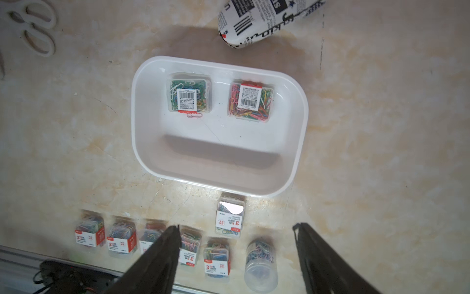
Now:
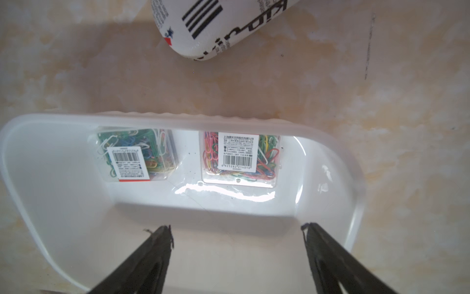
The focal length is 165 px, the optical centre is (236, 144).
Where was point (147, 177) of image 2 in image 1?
[195, 110]
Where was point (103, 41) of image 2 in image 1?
[184, 34]
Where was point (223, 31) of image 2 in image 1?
[250, 34]
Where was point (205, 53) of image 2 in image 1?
[240, 43]
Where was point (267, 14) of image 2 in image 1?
[271, 30]
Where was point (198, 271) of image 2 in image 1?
[215, 174]
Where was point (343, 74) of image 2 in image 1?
[308, 65]
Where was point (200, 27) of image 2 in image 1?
[241, 31]
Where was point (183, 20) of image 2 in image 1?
[233, 27]
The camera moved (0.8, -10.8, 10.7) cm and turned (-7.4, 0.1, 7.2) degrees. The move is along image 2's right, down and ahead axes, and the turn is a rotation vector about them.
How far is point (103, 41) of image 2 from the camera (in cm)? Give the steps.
Same point in image 1: (184, 34)
Lens distortion: small, but non-square pixels can throw off triangulation
Depth ≈ 14.5 cm
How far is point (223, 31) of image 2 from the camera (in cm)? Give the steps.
Same point in image 1: (250, 34)
Lens distortion: small, but non-square pixels can throw off triangulation
Depth ≈ 10.5 cm
